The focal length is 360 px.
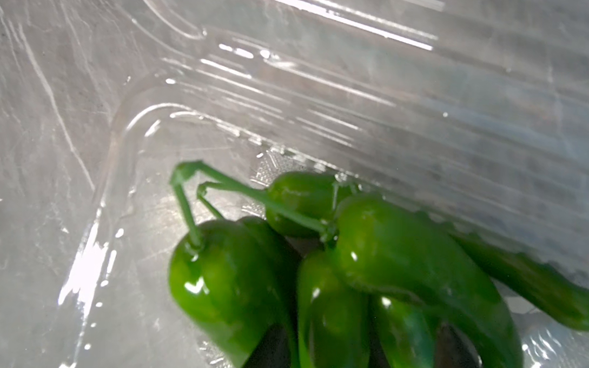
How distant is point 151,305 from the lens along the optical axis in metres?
0.176

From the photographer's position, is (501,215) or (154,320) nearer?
(501,215)

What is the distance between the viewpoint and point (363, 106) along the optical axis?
13.3cm

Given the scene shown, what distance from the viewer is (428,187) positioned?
129mm

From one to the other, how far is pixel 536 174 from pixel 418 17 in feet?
0.221

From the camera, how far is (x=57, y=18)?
0.567ft

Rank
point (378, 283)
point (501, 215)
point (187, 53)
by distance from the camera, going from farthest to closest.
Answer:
1. point (187, 53)
2. point (501, 215)
3. point (378, 283)

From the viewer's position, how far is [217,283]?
0.111m

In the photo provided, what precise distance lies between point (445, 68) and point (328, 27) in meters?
0.047

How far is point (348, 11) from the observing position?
0.427ft

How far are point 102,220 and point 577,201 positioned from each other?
19.1cm

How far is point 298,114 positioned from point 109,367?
135 mm

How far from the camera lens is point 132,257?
0.577 feet

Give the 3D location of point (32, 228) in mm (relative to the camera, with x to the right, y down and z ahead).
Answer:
(-115, 17, 192)

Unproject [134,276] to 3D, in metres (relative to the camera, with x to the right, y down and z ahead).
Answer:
(-0.066, 0.035, 0.177)

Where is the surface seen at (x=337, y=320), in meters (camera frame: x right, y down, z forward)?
(0.013, 0.034, 0.104)

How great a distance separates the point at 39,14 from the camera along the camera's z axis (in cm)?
17.6

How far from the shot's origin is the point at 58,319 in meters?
0.193

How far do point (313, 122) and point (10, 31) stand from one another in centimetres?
14.6

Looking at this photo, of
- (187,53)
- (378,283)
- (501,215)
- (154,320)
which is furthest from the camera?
(154,320)

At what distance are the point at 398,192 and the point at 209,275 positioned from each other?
0.069 meters

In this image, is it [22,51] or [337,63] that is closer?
[337,63]

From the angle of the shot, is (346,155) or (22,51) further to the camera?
(22,51)
